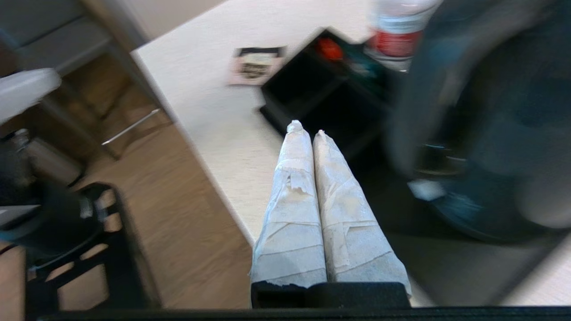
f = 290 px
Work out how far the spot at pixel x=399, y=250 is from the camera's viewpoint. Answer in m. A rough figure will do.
I'd say 0.29 m.
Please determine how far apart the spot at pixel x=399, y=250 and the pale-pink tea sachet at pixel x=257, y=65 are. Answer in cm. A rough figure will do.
roughly 37 cm
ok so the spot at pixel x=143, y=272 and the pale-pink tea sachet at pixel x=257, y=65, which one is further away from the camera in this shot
The pale-pink tea sachet at pixel x=257, y=65 is further away.
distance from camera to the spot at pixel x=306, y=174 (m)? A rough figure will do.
0.11 m, roughly.
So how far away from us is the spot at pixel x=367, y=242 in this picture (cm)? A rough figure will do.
Roughly 8 cm.
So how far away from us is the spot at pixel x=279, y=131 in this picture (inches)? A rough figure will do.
Depth: 16 in.
